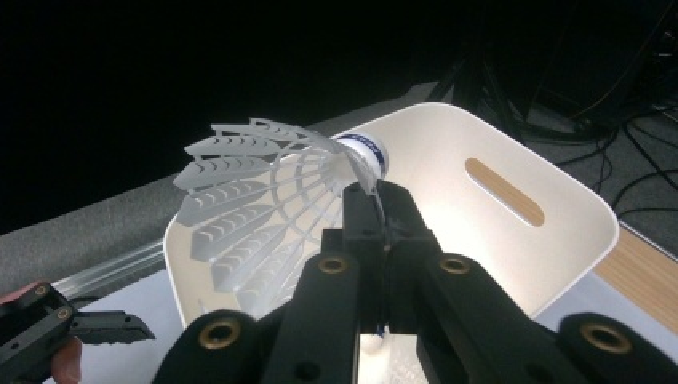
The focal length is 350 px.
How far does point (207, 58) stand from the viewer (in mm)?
1079

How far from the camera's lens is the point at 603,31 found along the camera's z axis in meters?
1.116

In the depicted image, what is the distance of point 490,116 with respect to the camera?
4.903 feet

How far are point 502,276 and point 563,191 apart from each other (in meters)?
0.114

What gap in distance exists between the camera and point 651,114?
4.926ft

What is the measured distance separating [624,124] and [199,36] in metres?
1.696

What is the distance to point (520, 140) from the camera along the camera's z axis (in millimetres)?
1373

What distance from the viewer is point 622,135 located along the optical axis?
1.436m

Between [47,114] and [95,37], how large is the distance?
264mm

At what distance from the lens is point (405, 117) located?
1.007 ft

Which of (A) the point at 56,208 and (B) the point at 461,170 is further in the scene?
(A) the point at 56,208

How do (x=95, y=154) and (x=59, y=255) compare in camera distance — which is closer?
(x=95, y=154)

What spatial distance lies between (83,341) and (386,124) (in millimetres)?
260

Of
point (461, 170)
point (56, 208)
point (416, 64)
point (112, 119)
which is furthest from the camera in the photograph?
point (416, 64)

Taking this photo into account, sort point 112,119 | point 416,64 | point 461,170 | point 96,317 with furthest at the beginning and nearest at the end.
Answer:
point 416,64 > point 112,119 > point 461,170 > point 96,317

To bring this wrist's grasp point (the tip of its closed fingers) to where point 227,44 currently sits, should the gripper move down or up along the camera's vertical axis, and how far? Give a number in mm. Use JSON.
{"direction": "up", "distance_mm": 466}

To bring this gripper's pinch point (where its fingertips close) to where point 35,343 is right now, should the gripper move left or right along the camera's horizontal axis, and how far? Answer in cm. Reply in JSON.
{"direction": "left", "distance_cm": 17.1}

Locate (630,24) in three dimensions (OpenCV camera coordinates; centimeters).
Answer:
(89.0, -50.6, 105.2)

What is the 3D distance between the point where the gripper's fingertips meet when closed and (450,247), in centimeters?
28.9

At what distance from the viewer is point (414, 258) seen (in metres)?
0.077

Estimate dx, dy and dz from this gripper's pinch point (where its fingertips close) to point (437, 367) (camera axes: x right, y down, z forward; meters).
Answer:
(0.010, 0.027, -0.047)

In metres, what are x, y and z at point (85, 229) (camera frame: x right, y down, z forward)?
(-0.920, 0.140, 1.257)

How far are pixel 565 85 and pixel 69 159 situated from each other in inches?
68.04

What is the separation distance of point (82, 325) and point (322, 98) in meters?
1.269

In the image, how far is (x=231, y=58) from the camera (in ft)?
3.656

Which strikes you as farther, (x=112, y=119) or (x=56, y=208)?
(x=56, y=208)

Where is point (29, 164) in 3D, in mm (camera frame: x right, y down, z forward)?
(-919, -81, 1028)
